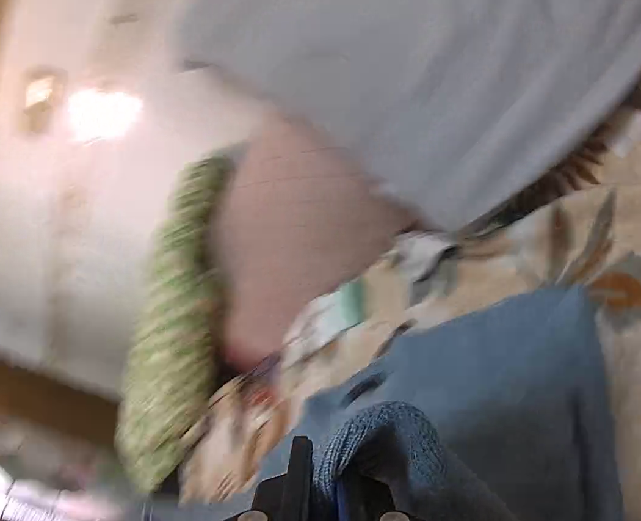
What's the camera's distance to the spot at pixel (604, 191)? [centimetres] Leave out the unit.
19.0
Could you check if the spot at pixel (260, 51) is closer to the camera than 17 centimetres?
No.
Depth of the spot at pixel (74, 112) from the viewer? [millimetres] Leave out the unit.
670
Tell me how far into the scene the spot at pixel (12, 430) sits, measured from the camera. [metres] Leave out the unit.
0.903
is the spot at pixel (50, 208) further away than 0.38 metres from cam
Yes.
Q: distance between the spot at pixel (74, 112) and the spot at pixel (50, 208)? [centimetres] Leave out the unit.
28.8
